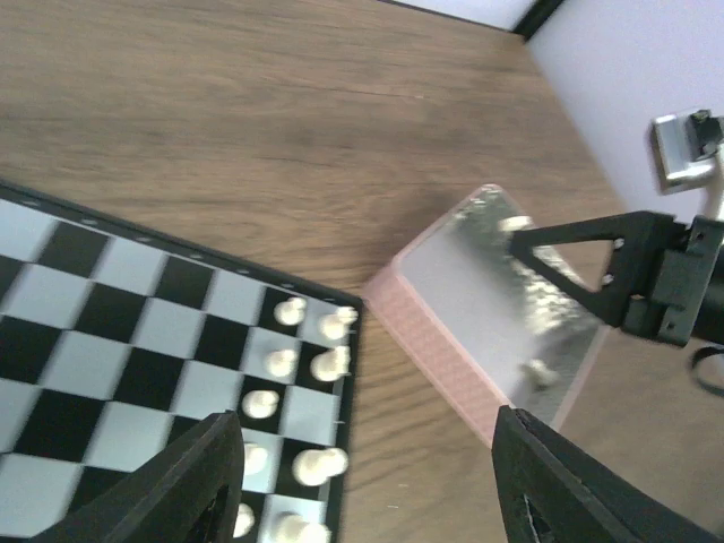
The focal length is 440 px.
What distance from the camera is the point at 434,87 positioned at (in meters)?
0.54

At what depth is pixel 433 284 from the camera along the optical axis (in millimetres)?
393

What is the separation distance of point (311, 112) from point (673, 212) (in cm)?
53.4

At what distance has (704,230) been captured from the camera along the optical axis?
207 millimetres

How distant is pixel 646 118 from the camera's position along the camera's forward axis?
2.099 feet

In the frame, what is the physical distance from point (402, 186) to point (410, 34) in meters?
0.27

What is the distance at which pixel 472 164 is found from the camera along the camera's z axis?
505 millimetres

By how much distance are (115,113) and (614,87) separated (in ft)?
2.24

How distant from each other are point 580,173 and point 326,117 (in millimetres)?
386

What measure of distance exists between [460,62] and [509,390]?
44.8cm

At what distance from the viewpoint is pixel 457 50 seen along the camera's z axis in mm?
614

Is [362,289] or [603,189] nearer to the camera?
[362,289]

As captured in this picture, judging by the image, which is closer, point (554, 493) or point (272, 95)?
point (554, 493)

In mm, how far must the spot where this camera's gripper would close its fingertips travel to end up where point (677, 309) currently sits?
191

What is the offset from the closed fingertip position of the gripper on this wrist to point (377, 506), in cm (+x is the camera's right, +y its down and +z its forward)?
(0.6, 11.6, 19.2)

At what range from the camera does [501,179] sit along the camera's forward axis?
0.52 metres

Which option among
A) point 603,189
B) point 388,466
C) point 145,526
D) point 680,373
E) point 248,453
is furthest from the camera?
point 603,189

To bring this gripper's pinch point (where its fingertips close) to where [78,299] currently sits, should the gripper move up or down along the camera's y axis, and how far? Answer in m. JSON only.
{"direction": "up", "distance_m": 0.021}

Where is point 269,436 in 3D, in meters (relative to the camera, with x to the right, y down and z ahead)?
(-0.057, 0.095, 0.260)

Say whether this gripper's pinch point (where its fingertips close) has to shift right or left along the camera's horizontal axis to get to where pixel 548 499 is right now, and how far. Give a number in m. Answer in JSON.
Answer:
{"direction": "right", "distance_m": 0.028}

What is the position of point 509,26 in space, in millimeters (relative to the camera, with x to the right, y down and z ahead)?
(249, -434, 765)

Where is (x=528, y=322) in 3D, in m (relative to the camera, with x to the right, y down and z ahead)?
(0.156, 0.046, 0.426)

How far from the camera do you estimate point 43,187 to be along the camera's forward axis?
11.04 inches

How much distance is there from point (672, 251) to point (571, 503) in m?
0.20

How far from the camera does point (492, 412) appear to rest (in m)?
0.32

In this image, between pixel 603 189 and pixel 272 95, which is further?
pixel 603 189

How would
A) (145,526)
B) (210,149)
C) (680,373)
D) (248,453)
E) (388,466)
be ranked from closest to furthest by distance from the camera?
(145,526)
(248,453)
(388,466)
(210,149)
(680,373)
